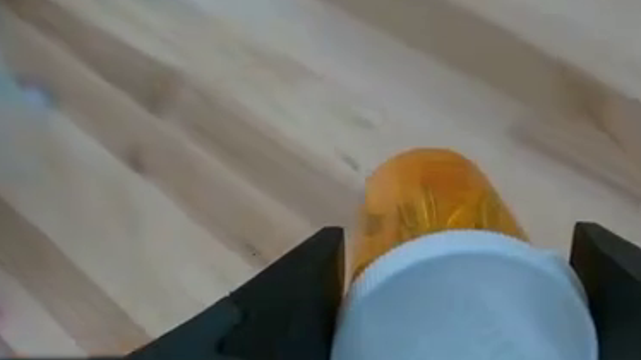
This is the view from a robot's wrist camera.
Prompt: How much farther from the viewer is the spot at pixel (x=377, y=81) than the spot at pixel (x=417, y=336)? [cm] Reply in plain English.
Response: Close to 25.7 centimeters.

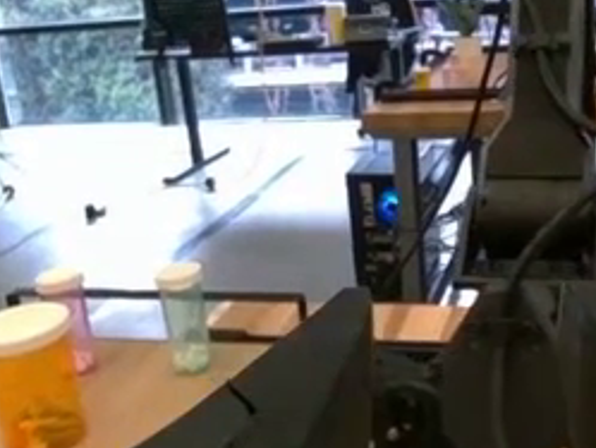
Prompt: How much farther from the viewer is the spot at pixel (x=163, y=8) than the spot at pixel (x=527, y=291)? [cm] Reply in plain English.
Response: Close to 408.0 centimeters.

